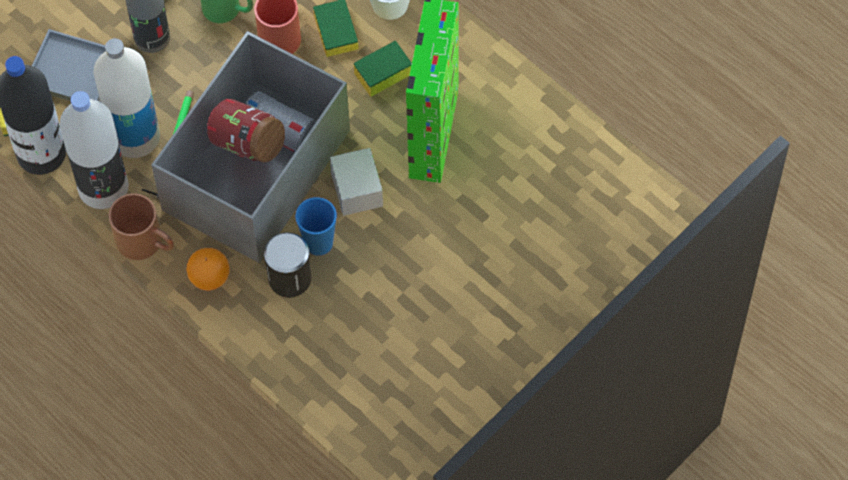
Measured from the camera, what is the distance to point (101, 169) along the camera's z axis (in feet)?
14.324

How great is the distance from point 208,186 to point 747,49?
5.060 ft

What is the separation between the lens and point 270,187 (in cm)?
450.3

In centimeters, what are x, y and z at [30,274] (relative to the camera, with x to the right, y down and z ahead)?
(-81.3, 7.1, 535.2)

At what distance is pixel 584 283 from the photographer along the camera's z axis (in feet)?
14.501

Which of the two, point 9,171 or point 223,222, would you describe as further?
point 9,171

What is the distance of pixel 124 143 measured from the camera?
4489 mm

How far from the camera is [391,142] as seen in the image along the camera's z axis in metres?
4.543

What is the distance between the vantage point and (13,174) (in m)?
5.455

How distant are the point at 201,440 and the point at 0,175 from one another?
748mm

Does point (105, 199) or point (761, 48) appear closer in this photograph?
point (105, 199)

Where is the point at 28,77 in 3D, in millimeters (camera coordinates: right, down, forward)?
(-655, -269, 4289)

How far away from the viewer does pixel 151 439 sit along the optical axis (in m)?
5.188

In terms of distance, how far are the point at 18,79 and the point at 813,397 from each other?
5.985ft

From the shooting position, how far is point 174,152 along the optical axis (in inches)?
173.06

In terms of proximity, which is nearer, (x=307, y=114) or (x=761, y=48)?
(x=307, y=114)

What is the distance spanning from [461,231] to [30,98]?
2.521 feet
